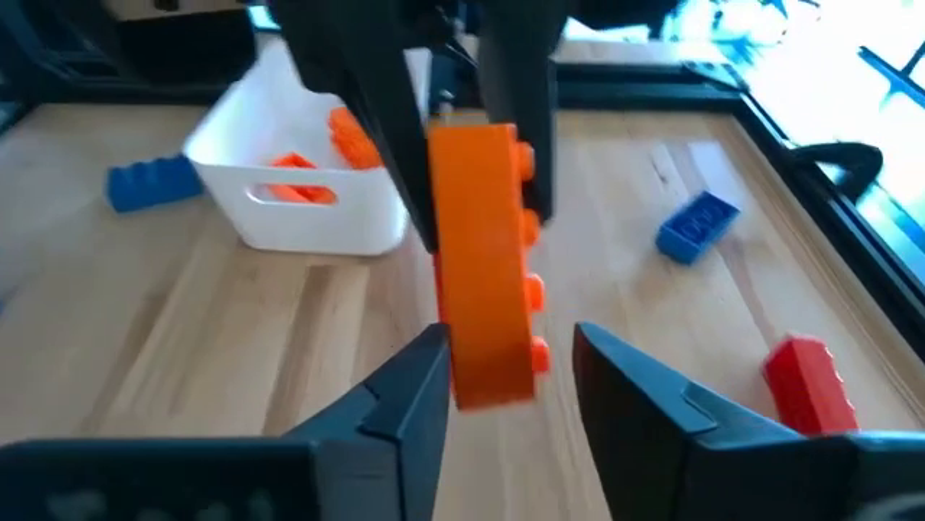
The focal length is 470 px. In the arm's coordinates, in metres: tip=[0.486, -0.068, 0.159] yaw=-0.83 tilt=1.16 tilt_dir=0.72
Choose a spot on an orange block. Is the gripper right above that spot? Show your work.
Orange block: at (489, 294)
Spot straight below the gripper: (514, 344)
Offset right in the image ~ -0.005 m
Offset up in the image ~ 0.009 m
Image right, in the arm's axes = (cos(yaw), sin(yaw)) = (cos(-0.83), sin(-0.83)) = (0.675, -0.738)
Image up, in the arm's axes = (-sin(yaw), cos(yaw)) = (0.738, 0.675)
Move = offset right * image right + offset up * image up = -0.005 * (0.675, -0.738) + 0.009 * (0.738, 0.675) = (0.003, 0.010) m
Target = tip + move = (0.486, -0.068) + (0.003, 0.010) = (0.489, -0.058) m
Length of the move = sqrt(0.003**2 + 0.010**2) = 0.010 m
Lined up (within 0.02 m)? 0.010 < 0.02, so yes
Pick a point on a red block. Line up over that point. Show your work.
Red block: at (801, 375)
Spot straight below the gripper: (514, 344)
Offset right in the image ~ 0.181 m
Offset up in the image ~ 0.078 m, ignoring height (the point only appears below the landing spot because of the viewpoint)
Image right, in the arm's axes = (cos(yaw), sin(yaw)) = (cos(-0.83), sin(-0.83)) = (0.675, -0.738)
Image up, in the arm's axes = (-sin(yaw), cos(yaw)) = (0.738, 0.675)
Move = offset right * image right + offset up * image up = 0.181 * (0.675, -0.738) + 0.078 * (0.738, 0.675) = (0.180, -0.081) m
Target = tip + move = (0.486, -0.068) + (0.180, -0.081) = (0.666, -0.149) m
Length of the move = sqrt(0.180**2 + (-0.081)**2) = 0.197 m
Lined up before moving (within 0.02 m)? 0.197 >= 0.02, so no
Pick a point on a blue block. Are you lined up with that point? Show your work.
Blue block: at (698, 223)
Spot straight below the gripper: (514, 344)
Offset right in the image ~ 0.171 m
Offset up in the image ~ 0.215 m
Image right, in the arm's axes = (cos(yaw), sin(yaw)) = (cos(-0.83), sin(-0.83)) = (0.675, -0.738)
Image up, in the arm's axes = (-sin(yaw), cos(yaw)) = (0.738, 0.675)
Move = offset right * image right + offset up * image up = 0.171 * (0.675, -0.738) + 0.215 * (0.738, 0.675) = (0.274, 0.019) m
Target = tip + move = (0.486, -0.068) + (0.274, 0.019) = (0.760, -0.049) m
Length of the move = sqrt(0.274**2 + 0.019**2) = 0.275 m
Lined up (within 0.02 m)? 0.275 >= 0.02, so no
